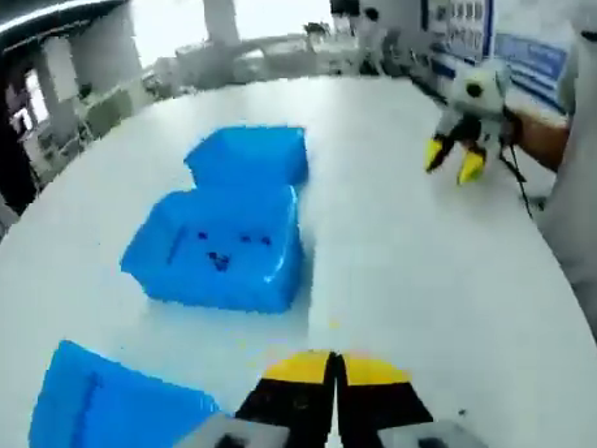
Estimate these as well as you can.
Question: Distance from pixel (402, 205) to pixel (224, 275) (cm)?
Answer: 23.7 cm

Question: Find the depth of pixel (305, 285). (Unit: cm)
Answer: 25.6 cm

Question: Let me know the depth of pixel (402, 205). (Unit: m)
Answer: 0.332 m

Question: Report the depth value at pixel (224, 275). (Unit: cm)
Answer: 20.6 cm

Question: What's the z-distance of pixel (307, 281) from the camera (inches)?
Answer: 10.2 in

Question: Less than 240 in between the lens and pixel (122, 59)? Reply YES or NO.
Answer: YES

